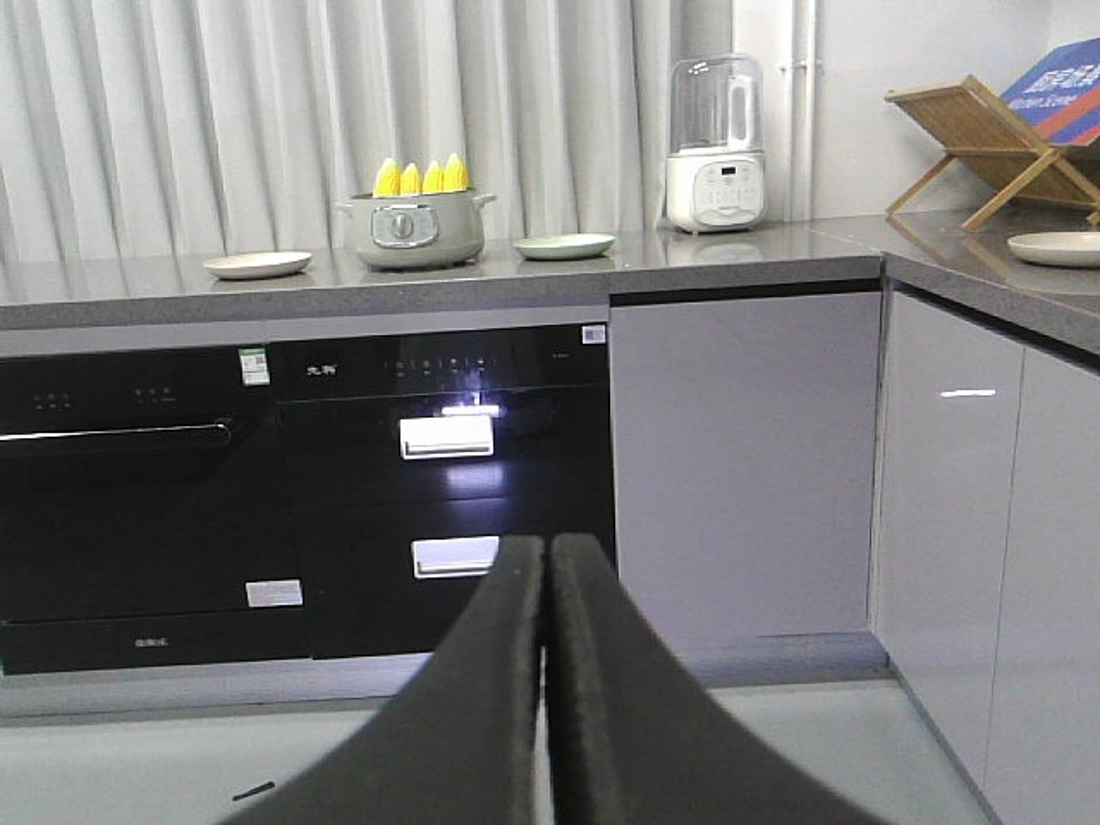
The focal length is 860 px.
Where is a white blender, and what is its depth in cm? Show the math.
Pixel: (715, 148)
Endpoints: (669, 143), (762, 143)
Size in the image = 762 - 669 = 93 px
Physical size ≈ 21.4 cm
Depth = focal length * physical size / size in the image = 860 * 21.4 / 93 = 197.9 cm
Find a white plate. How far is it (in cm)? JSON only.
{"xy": [1056, 250], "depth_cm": 115.7}
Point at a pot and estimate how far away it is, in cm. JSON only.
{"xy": [413, 231], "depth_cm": 150.7}
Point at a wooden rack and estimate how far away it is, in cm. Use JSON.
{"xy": [997, 148], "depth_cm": 165.7}
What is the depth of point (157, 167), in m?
2.029
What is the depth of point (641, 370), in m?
1.484
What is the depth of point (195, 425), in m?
1.511
